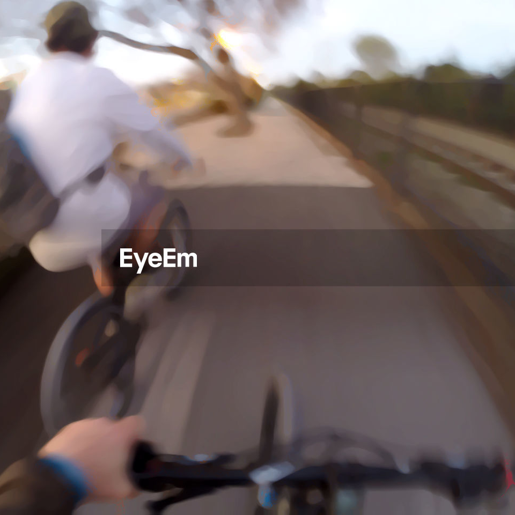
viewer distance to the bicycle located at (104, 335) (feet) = 5.2
